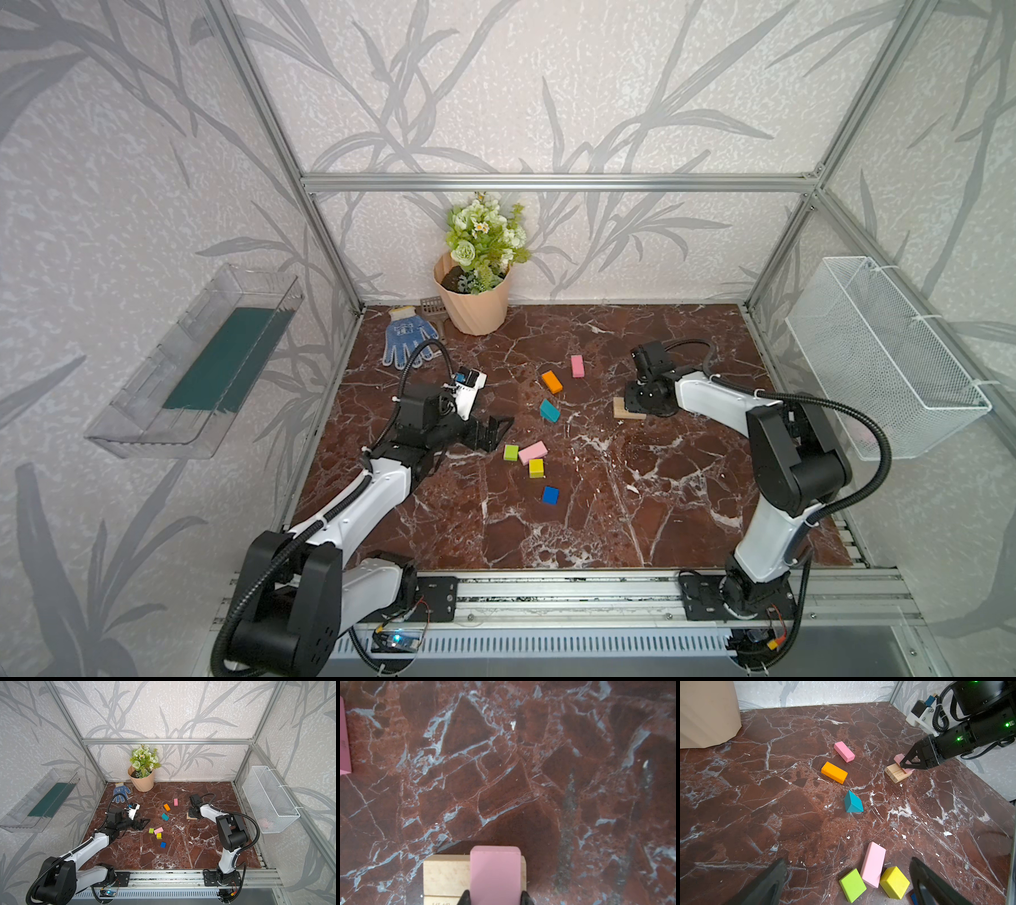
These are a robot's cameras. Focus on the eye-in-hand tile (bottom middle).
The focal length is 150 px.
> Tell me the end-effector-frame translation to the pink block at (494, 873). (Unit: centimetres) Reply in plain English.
The hand-frame displacement from the fingertips to the pink block at (494, 873) is 0.2 centimeters to the right, 2.3 centimeters up and 0.3 centimeters back.
